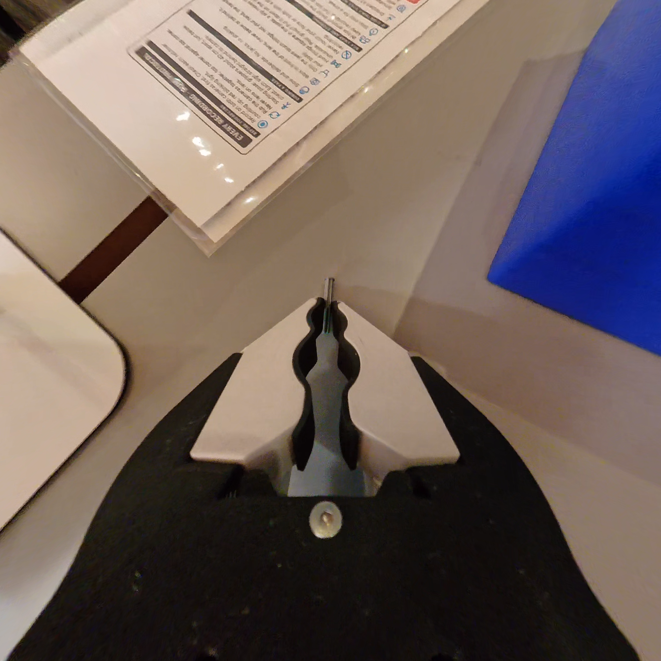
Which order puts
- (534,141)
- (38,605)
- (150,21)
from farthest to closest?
1. (150,21)
2. (534,141)
3. (38,605)

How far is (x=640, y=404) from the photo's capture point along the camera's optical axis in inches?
5.59

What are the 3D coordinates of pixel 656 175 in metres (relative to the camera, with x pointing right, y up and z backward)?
(0.079, 0.037, -0.067)

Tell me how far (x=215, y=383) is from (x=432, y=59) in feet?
0.810

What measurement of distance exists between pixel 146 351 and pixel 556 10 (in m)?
0.351

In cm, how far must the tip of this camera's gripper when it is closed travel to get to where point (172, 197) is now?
12.2

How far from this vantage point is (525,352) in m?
0.149

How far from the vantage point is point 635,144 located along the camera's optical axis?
0.070 metres

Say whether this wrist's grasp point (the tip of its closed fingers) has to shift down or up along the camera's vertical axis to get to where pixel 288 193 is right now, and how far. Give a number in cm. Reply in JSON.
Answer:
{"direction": "up", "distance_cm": 7.0}

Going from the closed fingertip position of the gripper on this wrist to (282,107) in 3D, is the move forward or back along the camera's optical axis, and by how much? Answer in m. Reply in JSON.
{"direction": "forward", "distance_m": 0.031}

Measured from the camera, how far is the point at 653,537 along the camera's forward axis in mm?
130

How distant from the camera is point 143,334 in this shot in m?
0.158

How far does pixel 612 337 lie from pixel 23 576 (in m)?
0.325

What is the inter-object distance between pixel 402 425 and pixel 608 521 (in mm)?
145

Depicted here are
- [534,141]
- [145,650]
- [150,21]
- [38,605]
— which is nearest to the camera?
[145,650]

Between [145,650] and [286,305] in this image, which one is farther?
[286,305]

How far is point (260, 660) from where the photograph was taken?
0.036m

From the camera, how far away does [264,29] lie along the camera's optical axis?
0.196 m

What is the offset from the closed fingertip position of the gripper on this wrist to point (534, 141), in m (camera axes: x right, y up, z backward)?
(0.127, 0.104, -0.021)

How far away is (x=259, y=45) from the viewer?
0.193m

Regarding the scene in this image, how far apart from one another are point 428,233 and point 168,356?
6.52 inches

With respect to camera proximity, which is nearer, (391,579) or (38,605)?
(391,579)

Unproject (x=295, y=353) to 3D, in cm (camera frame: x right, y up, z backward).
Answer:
(-1.2, -0.8, -9.6)

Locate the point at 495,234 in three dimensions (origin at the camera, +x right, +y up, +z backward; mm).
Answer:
(97, 56, -163)

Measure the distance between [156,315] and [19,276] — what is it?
0.275 feet

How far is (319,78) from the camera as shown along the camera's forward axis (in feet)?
0.613
